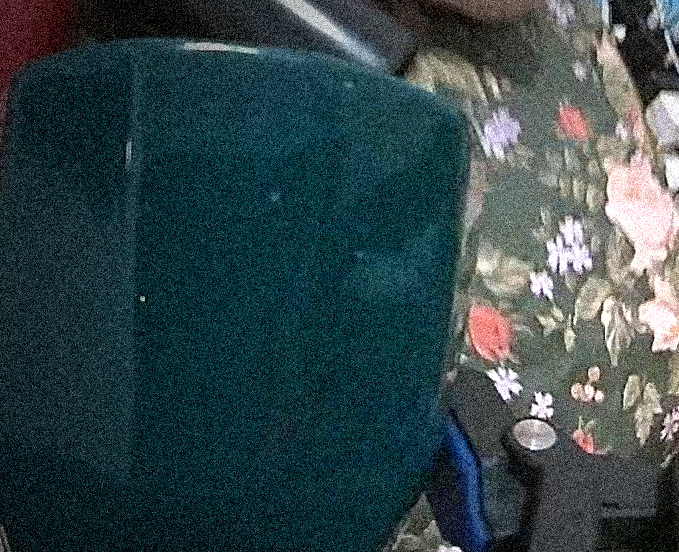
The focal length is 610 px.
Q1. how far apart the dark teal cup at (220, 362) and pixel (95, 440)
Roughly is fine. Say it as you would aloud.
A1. two centimetres

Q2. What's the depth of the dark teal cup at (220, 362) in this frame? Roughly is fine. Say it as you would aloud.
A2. six centimetres

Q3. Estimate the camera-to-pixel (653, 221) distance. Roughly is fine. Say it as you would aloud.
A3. twenty-seven centimetres

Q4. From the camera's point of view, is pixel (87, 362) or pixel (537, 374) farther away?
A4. pixel (537, 374)

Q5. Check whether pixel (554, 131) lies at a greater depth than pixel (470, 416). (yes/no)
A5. yes

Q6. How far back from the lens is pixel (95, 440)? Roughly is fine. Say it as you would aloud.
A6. six centimetres

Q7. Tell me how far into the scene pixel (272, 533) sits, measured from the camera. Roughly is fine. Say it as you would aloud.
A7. seven centimetres

